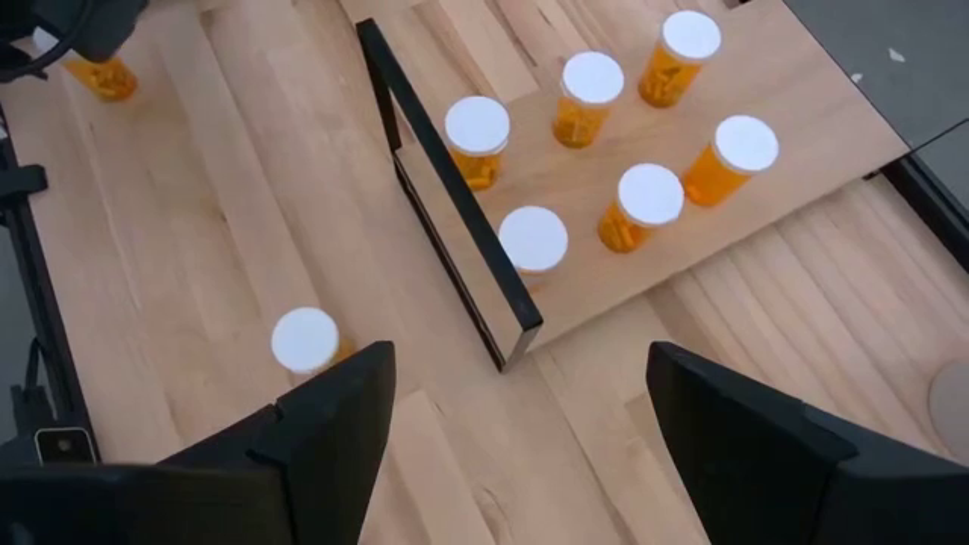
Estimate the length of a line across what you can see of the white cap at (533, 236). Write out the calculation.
Actual size ≈ 4.5 cm
Opposite edges: (519, 208), (550, 269)
Size in the image = √((550 − 519)² + (269 − 208)²) = 68 px
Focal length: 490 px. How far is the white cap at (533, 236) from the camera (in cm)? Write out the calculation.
Distance from the camera = focal length × actual size / size in the image = 490 × 4.5 / 68 = 32.4 cm
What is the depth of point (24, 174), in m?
0.438
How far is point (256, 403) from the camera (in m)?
0.391
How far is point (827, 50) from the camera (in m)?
0.486
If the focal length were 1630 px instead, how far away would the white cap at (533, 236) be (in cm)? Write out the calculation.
Distance from the camera = focal length × actual size / size in the image = 1630 × 4.5 / 68 = 107.9 cm
